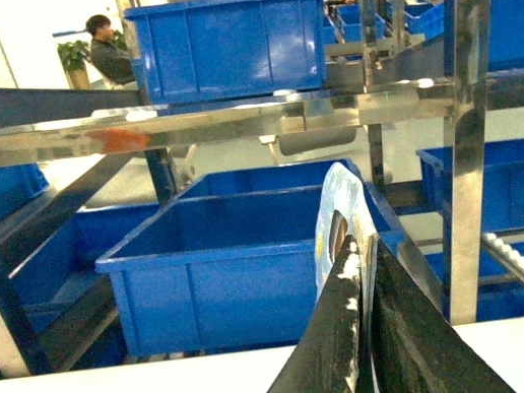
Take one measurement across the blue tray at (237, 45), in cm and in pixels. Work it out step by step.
Actual size: about 31.7 cm
Opposite edges: (143, 56), (322, 37)
Size in pixels = sqrt((322 - 143)^2 + (56 - 37)^2) = 180 px
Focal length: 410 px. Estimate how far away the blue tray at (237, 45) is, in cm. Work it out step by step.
Distance = focal length * actual size / size in pixels = 410 * 31.7 / 180 = 72.2 cm
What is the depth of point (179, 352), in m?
0.641
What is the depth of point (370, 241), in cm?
8.9
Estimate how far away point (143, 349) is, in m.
0.636
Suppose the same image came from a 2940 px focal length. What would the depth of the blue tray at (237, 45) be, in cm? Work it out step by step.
Distance = focal length * actual size / size in pixels = 2940 * 31.7 / 180 = 517.8 cm
